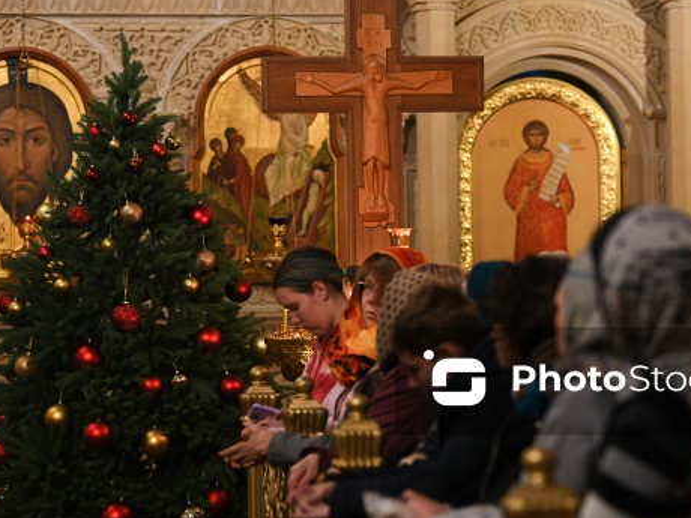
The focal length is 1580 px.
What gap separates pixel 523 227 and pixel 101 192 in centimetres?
469

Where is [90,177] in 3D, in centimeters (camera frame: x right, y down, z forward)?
(-111, -35, 691)

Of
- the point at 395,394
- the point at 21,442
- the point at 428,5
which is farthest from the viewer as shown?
the point at 428,5

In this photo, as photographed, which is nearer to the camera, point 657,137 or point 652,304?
point 652,304

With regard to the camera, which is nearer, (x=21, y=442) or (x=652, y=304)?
(x=652, y=304)

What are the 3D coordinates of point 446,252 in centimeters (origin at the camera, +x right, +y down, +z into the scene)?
(67, -4, 1039)

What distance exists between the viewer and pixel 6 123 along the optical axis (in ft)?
34.6

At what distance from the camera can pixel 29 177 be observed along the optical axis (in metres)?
10.5

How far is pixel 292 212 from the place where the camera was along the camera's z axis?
10600 mm

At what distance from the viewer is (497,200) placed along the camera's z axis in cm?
1093

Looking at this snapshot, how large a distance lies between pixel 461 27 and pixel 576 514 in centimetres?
866

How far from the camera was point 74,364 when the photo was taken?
22.1 ft

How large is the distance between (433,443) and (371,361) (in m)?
1.37

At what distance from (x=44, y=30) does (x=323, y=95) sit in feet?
9.64

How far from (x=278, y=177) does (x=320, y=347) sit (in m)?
4.83

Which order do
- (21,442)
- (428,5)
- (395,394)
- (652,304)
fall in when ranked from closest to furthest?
(652,304) < (395,394) < (21,442) < (428,5)

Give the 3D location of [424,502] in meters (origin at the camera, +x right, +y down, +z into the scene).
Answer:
(0.15, 0.46, 2.95)

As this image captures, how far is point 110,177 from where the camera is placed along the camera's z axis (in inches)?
273

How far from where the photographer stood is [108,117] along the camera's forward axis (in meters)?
6.99

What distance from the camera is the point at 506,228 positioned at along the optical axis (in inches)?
430

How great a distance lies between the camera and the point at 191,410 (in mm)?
6681

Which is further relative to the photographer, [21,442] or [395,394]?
[21,442]

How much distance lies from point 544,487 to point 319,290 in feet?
11.5
